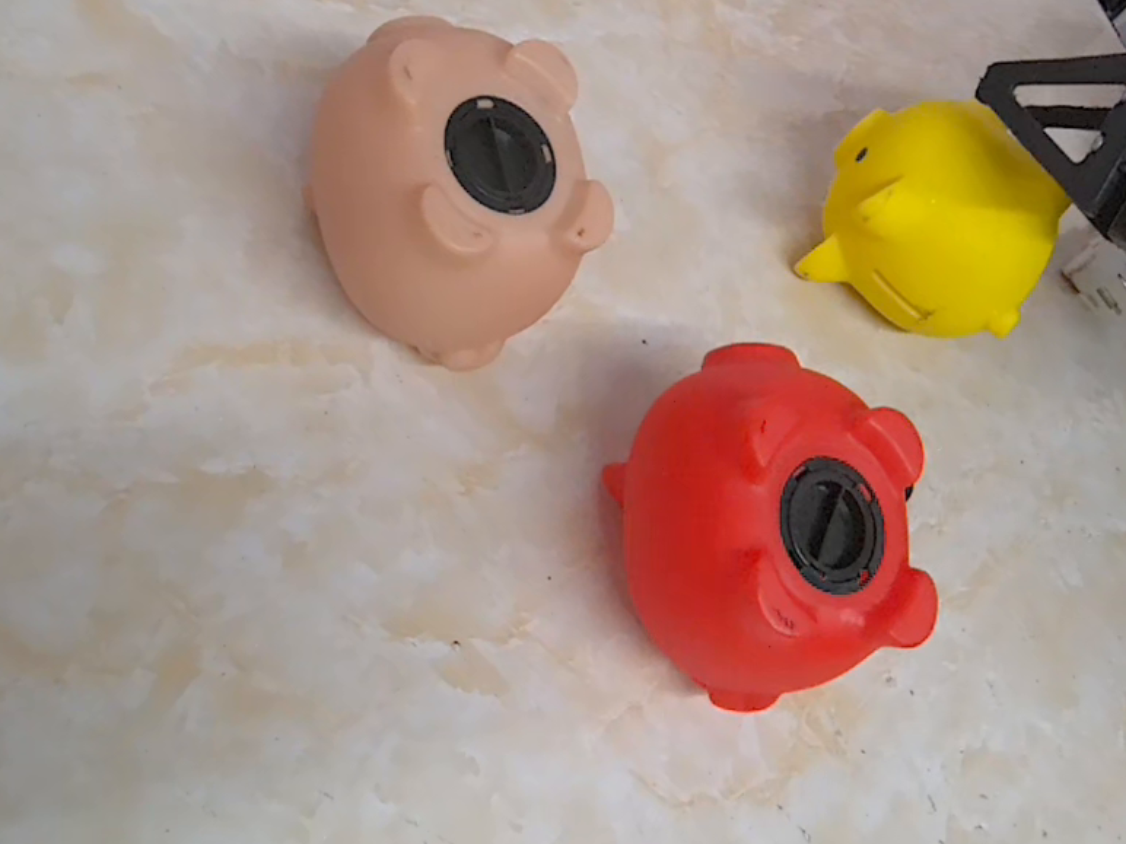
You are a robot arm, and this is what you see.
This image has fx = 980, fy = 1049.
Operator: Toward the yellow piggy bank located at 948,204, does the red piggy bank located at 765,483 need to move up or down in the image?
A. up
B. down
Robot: A.
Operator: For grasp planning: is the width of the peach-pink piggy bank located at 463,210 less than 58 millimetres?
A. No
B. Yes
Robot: A.
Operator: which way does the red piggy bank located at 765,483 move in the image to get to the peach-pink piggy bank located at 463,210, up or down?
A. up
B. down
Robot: A.
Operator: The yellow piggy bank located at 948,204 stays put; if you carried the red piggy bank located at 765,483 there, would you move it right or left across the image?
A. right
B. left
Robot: A.
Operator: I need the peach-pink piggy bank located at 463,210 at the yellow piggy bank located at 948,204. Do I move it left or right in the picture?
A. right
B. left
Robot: A.
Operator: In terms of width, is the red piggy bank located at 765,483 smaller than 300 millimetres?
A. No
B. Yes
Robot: B.
